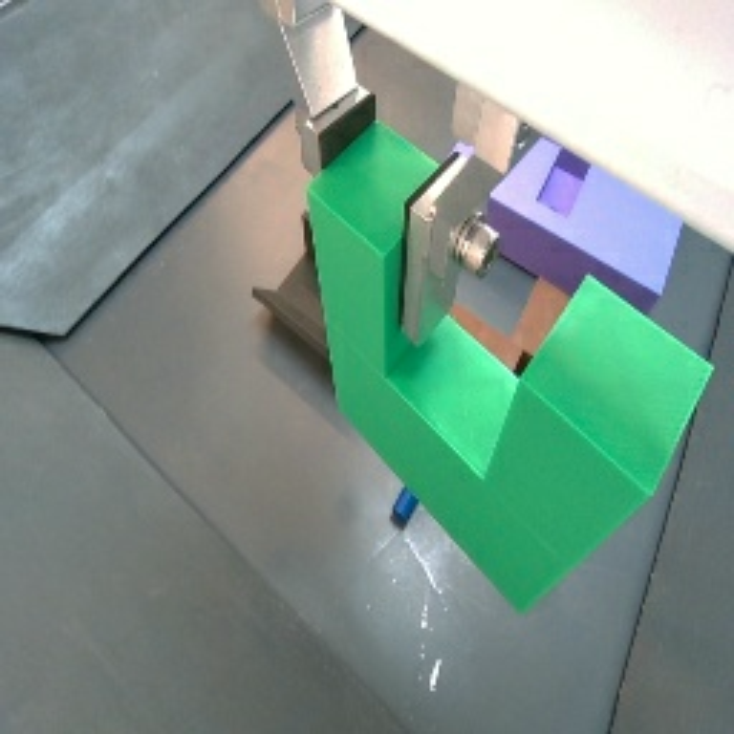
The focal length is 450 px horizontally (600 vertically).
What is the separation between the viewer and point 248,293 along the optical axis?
47.9 cm

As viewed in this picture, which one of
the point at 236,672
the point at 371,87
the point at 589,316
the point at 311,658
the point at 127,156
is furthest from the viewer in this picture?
the point at 371,87

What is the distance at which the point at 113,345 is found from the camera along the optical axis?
1.493ft

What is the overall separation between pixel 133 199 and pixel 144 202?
12 millimetres

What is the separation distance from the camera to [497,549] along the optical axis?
0.156 meters

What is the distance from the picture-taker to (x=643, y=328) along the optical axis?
4.03 inches

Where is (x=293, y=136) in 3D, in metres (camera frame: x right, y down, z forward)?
(-0.084, -0.225, 0.579)

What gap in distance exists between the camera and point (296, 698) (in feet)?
0.972

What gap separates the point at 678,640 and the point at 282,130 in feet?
1.868

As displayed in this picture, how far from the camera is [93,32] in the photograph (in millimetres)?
472

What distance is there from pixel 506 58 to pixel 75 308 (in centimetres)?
50.2

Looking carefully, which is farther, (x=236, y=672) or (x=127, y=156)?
(x=127, y=156)

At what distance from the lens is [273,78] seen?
0.587 m

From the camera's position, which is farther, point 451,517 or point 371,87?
point 371,87

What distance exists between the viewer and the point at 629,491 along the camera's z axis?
91 mm

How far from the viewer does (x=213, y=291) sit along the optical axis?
48.2cm

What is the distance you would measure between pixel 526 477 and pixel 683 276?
49.0cm

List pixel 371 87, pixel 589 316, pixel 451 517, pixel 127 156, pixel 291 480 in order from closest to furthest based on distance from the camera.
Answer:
pixel 589 316
pixel 451 517
pixel 291 480
pixel 127 156
pixel 371 87

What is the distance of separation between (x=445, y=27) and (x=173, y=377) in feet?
1.375

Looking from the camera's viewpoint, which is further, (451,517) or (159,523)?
(159,523)

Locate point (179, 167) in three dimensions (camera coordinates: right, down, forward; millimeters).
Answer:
(-209, -174, 518)

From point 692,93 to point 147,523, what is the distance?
1.229 feet

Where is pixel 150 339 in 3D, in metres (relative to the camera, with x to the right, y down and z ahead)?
(-0.214, -0.021, 0.458)
